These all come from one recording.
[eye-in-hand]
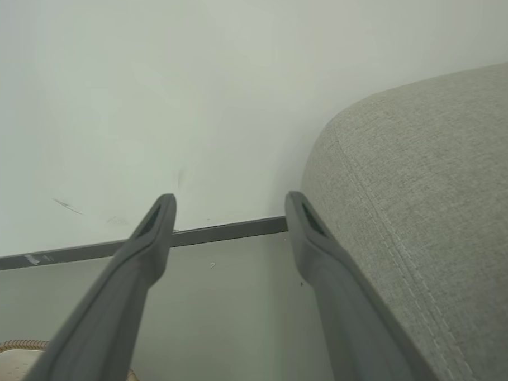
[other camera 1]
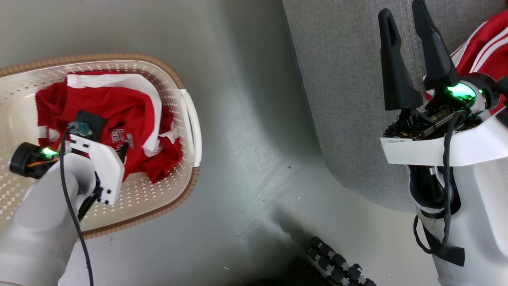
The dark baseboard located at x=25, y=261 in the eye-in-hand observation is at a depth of 0.613 m.
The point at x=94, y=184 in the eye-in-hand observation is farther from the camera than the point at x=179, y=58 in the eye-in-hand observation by 0.129 m.
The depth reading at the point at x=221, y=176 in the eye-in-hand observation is 0.480 m.
